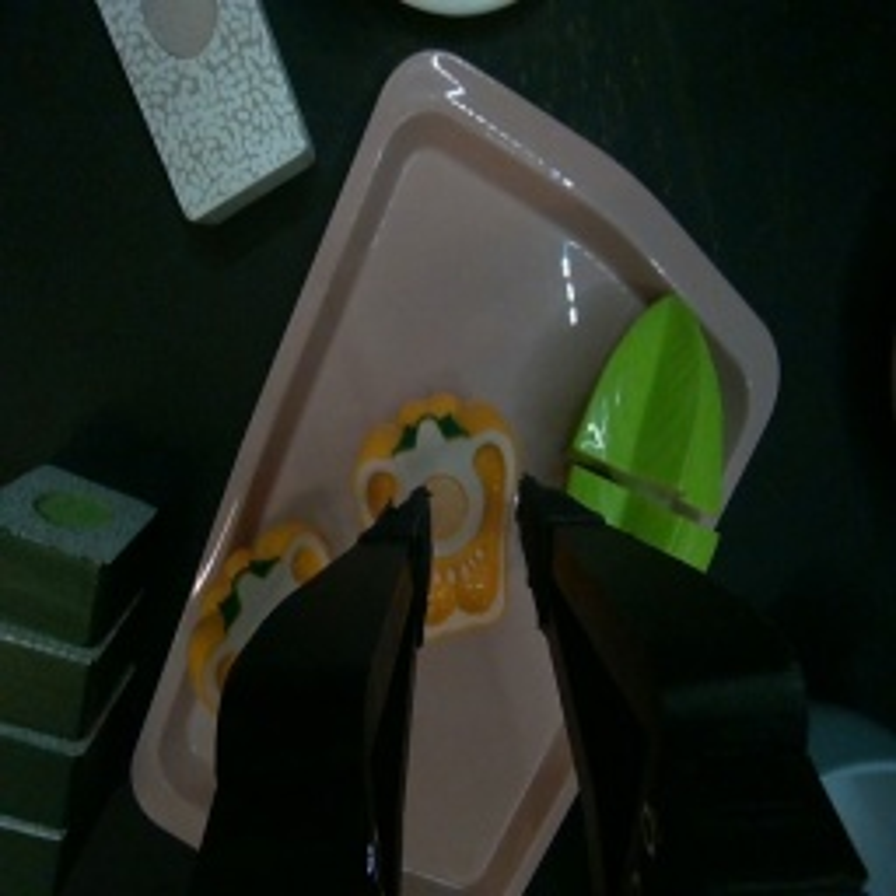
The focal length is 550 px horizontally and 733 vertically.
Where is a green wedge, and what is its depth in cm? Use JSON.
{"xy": [656, 435], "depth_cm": 16.2}
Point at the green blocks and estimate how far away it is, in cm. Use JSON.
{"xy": [71, 596], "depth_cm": 15.1}
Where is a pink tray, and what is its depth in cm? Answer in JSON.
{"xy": [488, 281], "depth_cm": 18.3}
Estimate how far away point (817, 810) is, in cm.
6.7
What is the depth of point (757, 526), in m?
0.208
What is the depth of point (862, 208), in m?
0.192
